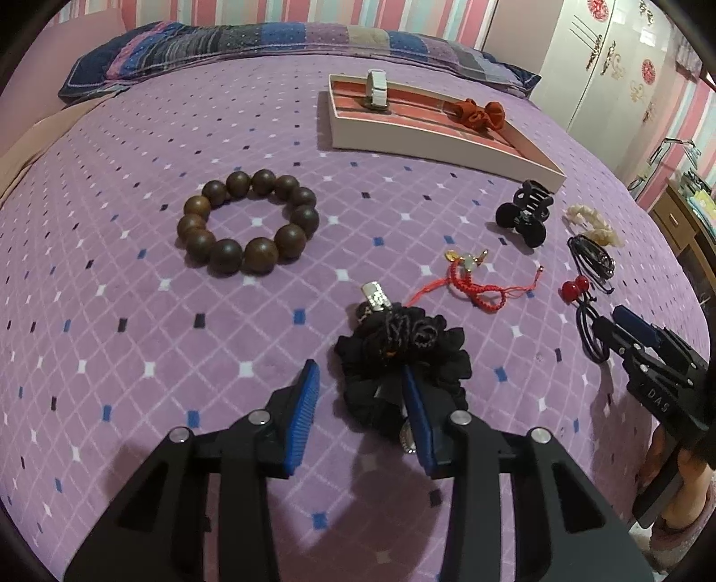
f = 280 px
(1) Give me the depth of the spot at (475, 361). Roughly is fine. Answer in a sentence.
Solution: The distance between the lens and the spot at (475, 361) is 14 centimeters.
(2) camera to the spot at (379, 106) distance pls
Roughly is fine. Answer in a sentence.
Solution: The camera sees the spot at (379, 106) at a depth of 33 centimeters.
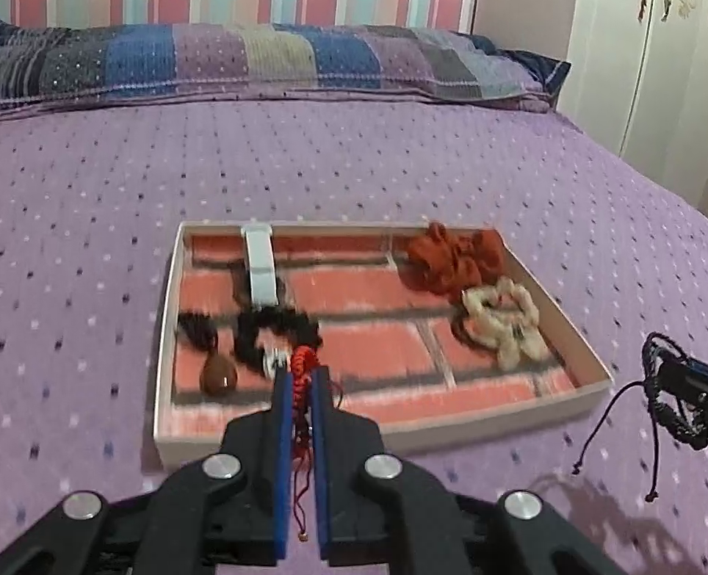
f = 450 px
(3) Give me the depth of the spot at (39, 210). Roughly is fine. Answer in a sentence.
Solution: The distance between the lens and the spot at (39, 210) is 45 centimeters.
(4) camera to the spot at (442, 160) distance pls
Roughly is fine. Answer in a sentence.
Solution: The camera sees the spot at (442, 160) at a depth of 74 centimeters.
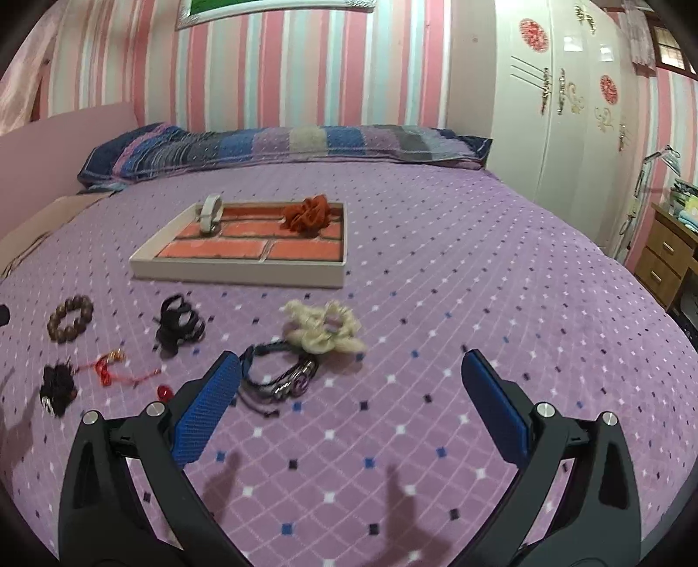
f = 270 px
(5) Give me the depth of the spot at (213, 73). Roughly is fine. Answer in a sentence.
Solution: The distance between the lens and the spot at (213, 73) is 125 centimeters.
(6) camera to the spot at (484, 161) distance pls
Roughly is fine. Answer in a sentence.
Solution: The camera sees the spot at (484, 161) at a depth of 116 centimeters.
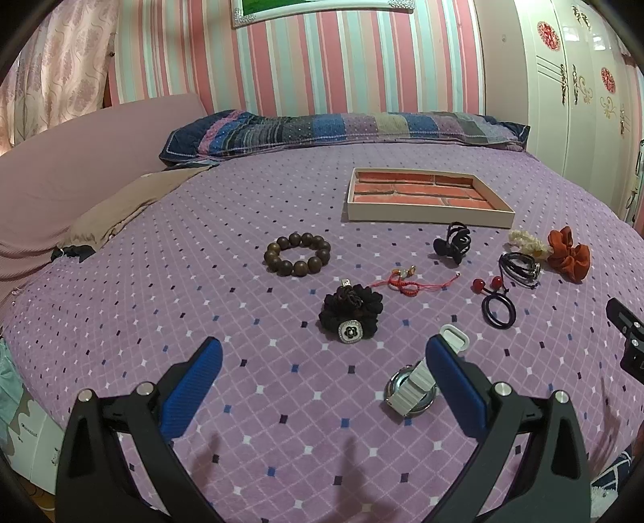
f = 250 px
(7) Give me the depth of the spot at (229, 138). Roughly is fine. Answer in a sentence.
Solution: The distance between the lens and the spot at (229, 138) is 122 centimeters.
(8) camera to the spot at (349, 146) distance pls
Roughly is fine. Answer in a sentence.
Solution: The camera sees the spot at (349, 146) at a depth of 107 centimeters.
